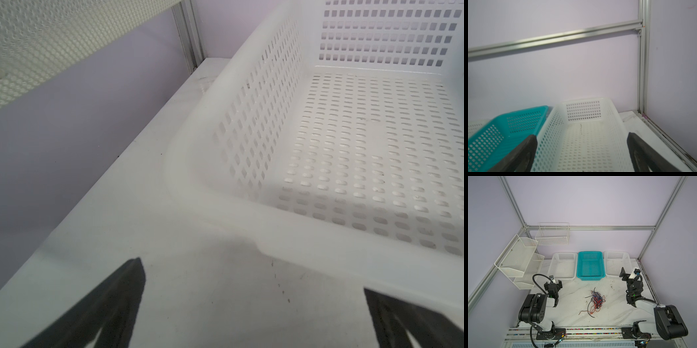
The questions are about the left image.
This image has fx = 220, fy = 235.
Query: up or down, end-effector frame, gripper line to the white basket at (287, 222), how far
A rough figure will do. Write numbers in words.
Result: up by two centimetres
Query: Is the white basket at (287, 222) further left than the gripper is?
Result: no
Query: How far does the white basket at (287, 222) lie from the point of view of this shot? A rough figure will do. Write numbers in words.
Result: nine centimetres
